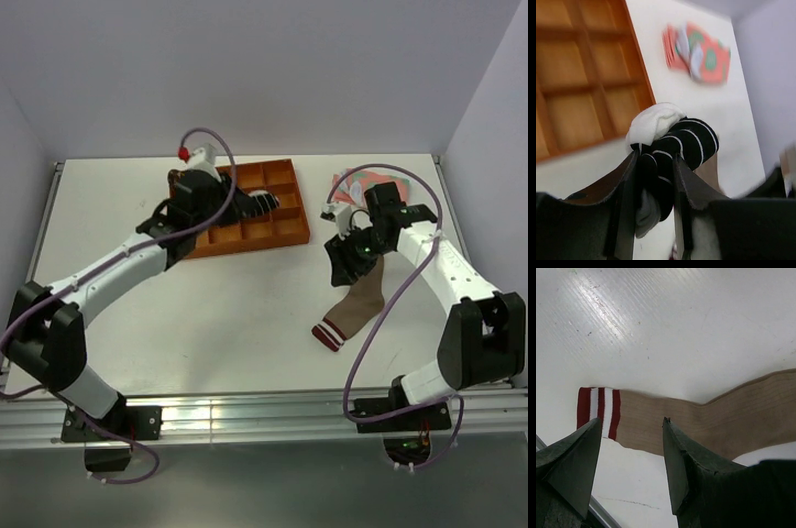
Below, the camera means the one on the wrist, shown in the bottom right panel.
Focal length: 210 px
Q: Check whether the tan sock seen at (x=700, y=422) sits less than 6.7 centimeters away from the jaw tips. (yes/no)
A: no
